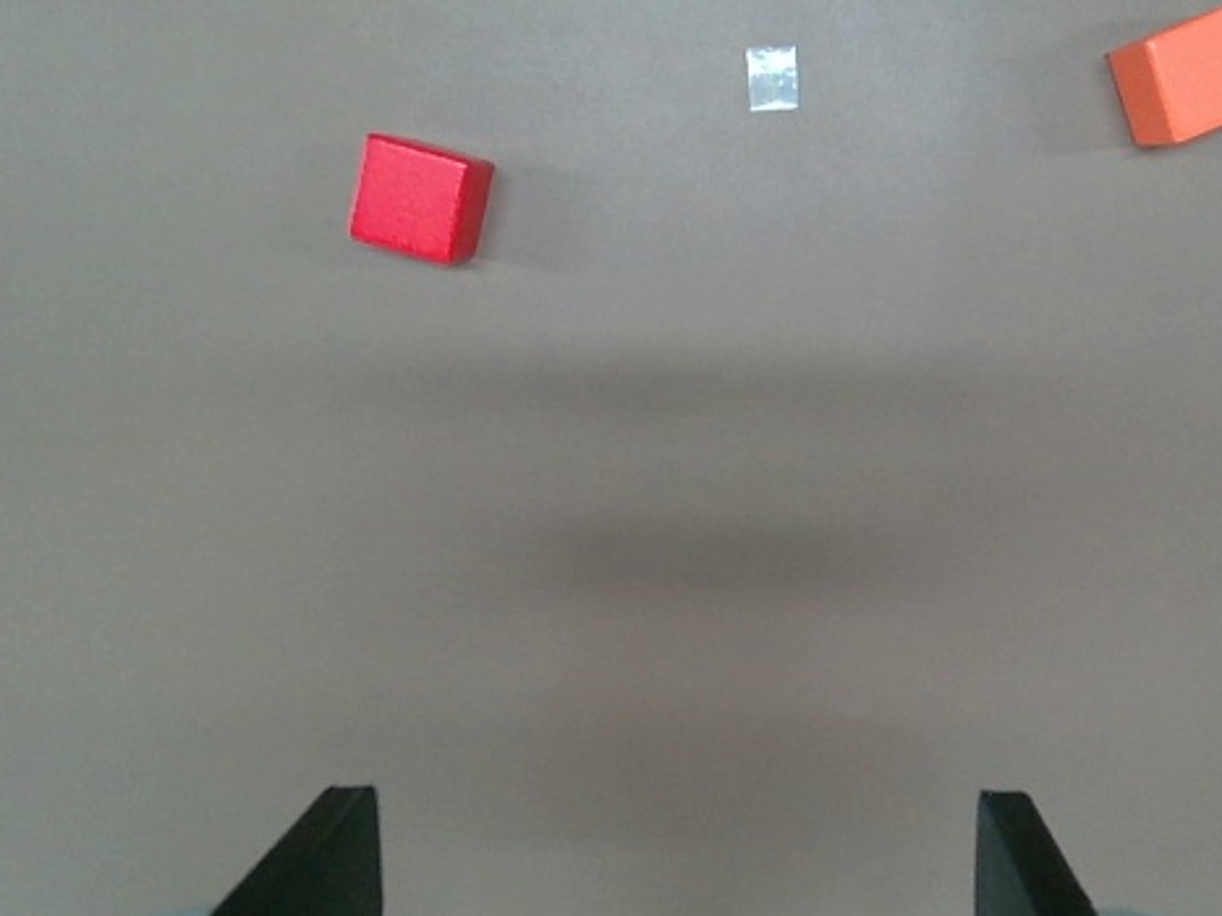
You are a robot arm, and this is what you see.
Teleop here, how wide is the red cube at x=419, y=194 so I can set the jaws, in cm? 6 centimetres.
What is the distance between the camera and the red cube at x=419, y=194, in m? 0.47 metres.
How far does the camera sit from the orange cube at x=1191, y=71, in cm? 46 centimetres.
